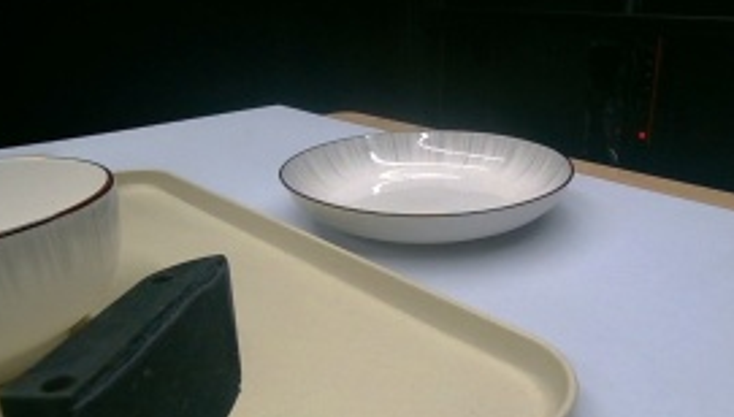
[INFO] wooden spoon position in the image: Wooden spoon not found.
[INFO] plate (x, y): (x=423, y=185)
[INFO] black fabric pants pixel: Black fabric pants not found.
